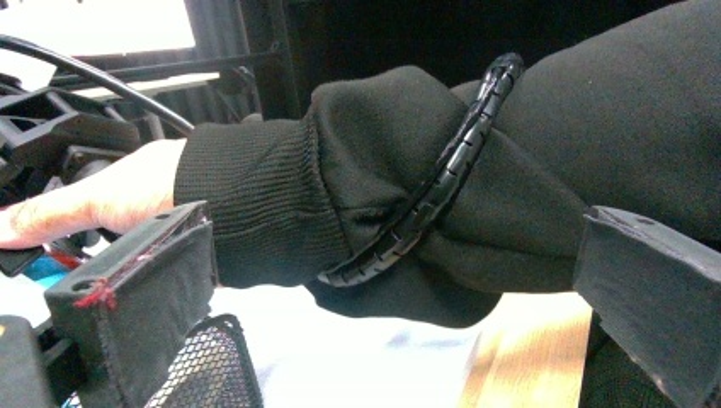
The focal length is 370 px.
depth to pixel [101, 201] (centimeters): 15.9
depth to pixel [2, 124] (centimeters): 15.4
depth to pixel [92, 126] (centimeters): 17.5
depth to pixel [75, 157] (centimeters): 17.1
